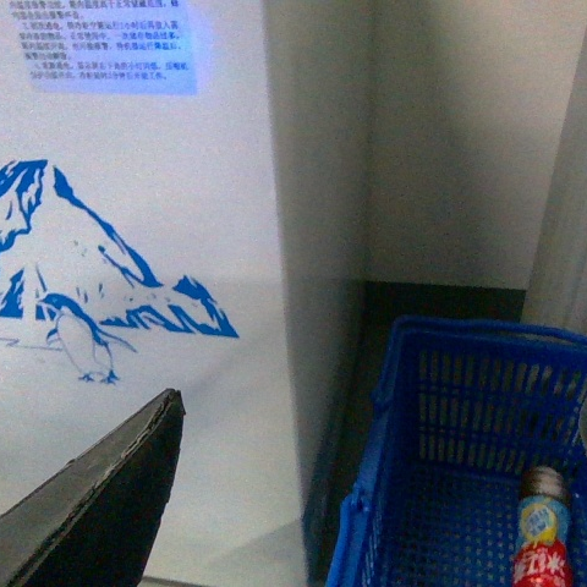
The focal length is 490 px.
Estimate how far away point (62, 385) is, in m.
0.377
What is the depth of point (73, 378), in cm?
37.2
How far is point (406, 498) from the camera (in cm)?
67.6
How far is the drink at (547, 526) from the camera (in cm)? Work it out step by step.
Real size ≈ 5.8 cm
Edges: (519, 526), (569, 526)
Apparent size = 569 - 519 = 50 px
Distance from the camera = focal length · real size / apparent size = 490 · 5.8 / 50 = 56.8 cm
